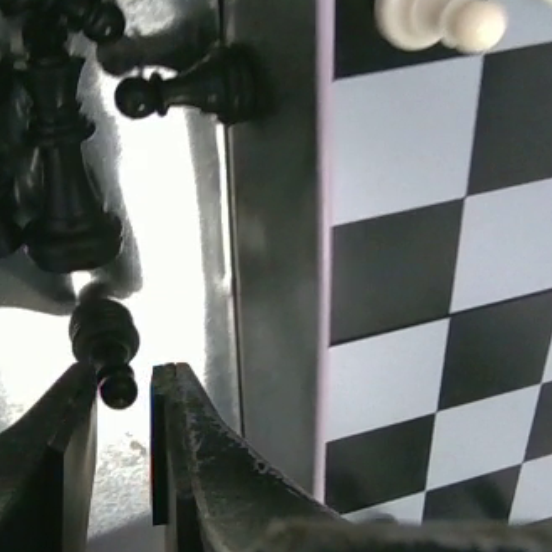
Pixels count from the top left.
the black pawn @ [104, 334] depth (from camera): 15.3 centimetres
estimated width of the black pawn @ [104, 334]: 1.3 centimetres
